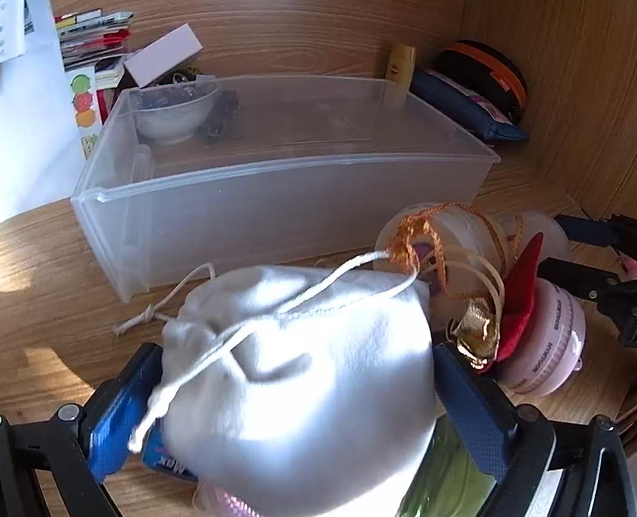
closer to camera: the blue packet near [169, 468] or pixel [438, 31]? blue packet near [169, 468]
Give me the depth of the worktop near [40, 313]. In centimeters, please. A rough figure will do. 14
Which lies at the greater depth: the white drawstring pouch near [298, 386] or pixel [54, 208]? pixel [54, 208]
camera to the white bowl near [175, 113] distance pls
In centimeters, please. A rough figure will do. 24
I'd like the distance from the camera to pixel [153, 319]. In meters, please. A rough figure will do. 0.16
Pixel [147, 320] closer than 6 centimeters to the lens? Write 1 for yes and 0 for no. 0
